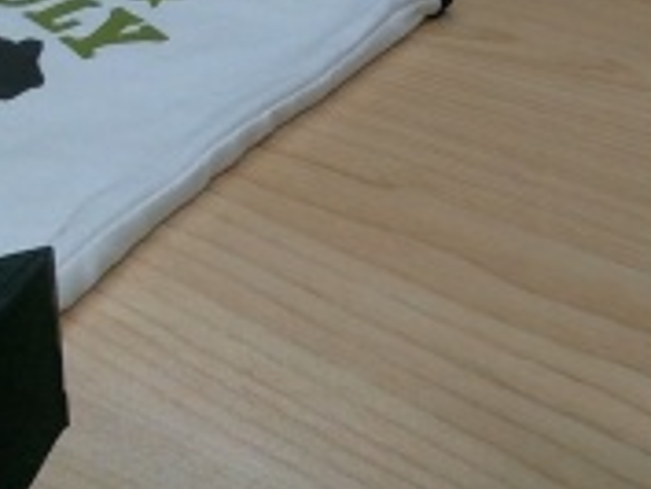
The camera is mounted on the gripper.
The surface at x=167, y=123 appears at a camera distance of 21.3 centimeters.
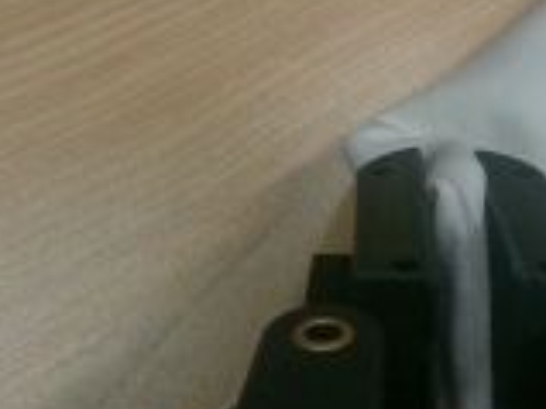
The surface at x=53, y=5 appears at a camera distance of 15.1 centimeters.
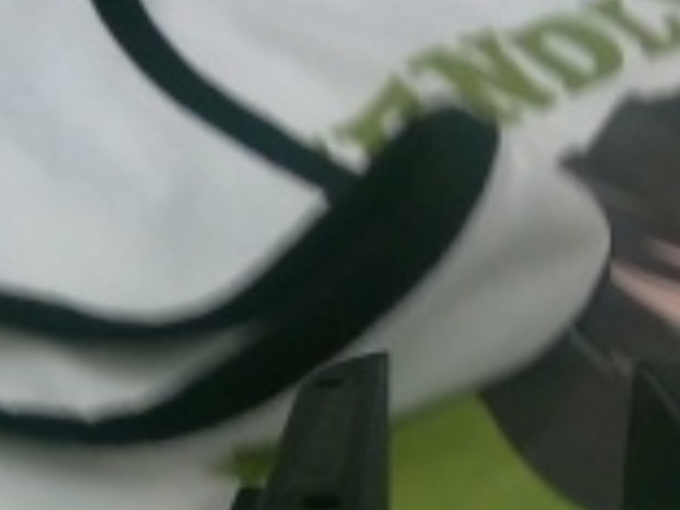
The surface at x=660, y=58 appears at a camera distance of 20.8 centimeters.
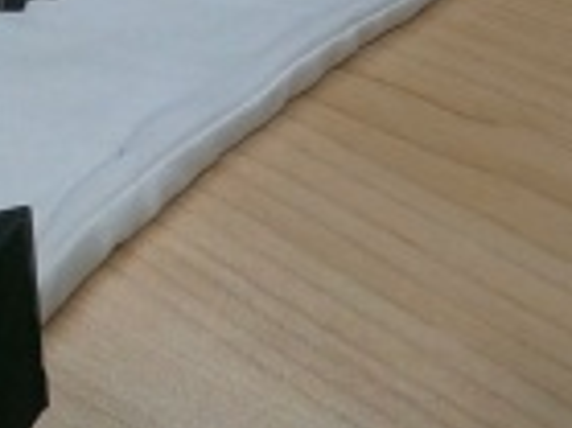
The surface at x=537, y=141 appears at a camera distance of 19.2 centimeters.
